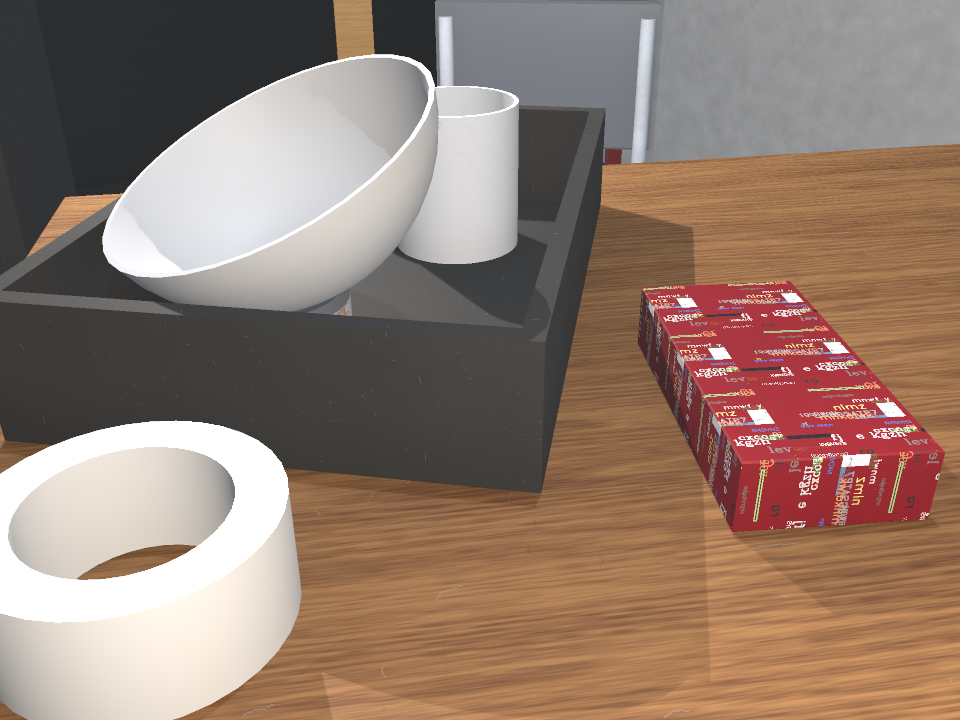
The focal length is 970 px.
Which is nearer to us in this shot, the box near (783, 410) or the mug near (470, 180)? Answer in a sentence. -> Looking at the box near (783, 410) and the mug near (470, 180), the camera sits closer to the box.
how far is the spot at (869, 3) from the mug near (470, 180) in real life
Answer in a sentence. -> Measured point to point, the mug near (470, 180) and the spot at (869, 3) are 2.52 meters apart.
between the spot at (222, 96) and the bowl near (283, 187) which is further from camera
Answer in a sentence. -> Comparing how far the spot at (222, 96) and the bowl near (283, 187) are from the camera, the farther is the spot at (222, 96).
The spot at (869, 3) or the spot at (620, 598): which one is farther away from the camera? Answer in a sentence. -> Between the spot at (869, 3) and the spot at (620, 598), the greater distance from the camera belongs to the spot at (869, 3).
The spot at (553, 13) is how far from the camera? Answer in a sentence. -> Seen from the camera, the spot at (553, 13) lies at a depth of 1.81 meters.
